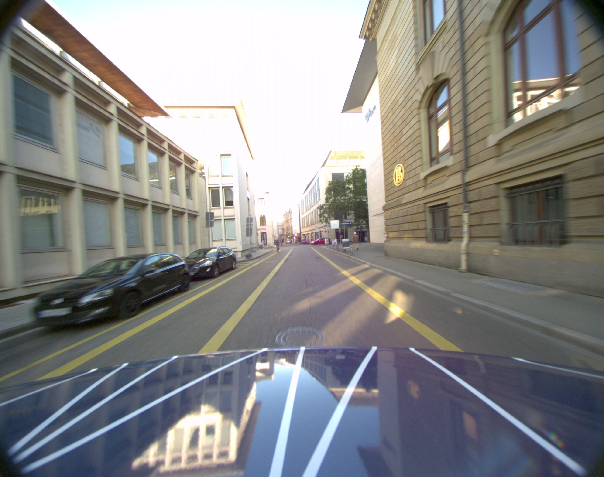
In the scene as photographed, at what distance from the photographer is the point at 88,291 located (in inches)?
177

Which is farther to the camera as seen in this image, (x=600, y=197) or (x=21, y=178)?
(x=21, y=178)

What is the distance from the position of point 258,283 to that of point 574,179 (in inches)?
350

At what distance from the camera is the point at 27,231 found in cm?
740

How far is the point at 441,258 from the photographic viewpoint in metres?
8.45

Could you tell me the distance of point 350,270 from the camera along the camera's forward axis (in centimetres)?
1038

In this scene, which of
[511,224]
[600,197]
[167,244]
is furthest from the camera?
[167,244]

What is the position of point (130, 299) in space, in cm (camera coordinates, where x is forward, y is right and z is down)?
(502, -410, 138)

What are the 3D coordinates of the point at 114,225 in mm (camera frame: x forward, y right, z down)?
(10147, -9026, -735)

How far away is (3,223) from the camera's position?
627 cm

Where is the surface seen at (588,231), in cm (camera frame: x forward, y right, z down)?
(419, 564, -18)

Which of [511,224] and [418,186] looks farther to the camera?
[418,186]

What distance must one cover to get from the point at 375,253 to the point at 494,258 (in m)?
10.1

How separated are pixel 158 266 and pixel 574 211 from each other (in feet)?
33.2

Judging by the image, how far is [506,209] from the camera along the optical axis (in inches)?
234

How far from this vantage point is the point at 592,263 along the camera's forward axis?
4092mm

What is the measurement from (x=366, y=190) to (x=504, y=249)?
35.8 m

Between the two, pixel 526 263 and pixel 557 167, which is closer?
pixel 557 167

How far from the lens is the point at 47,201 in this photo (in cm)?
803

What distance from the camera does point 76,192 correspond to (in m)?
8.29

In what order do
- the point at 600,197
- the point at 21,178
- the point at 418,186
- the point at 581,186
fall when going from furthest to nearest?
1. the point at 418,186
2. the point at 21,178
3. the point at 581,186
4. the point at 600,197

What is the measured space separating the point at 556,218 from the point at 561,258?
3.13 feet

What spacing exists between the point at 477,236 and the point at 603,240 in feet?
9.21
